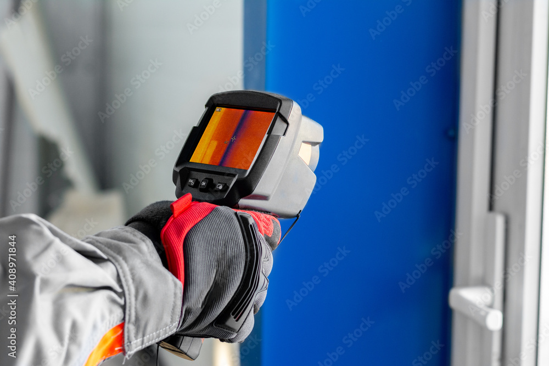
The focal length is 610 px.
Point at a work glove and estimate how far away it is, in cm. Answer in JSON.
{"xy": [213, 262], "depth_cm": 48.0}
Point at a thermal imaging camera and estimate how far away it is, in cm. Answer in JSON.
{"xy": [247, 178], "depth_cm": 54.5}
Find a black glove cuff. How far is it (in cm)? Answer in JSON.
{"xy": [152, 224], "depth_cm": 49.0}
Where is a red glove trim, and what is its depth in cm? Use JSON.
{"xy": [181, 230], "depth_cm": 46.7}
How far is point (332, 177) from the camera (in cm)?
80.1
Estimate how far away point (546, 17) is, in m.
0.740
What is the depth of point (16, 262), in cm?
37.7
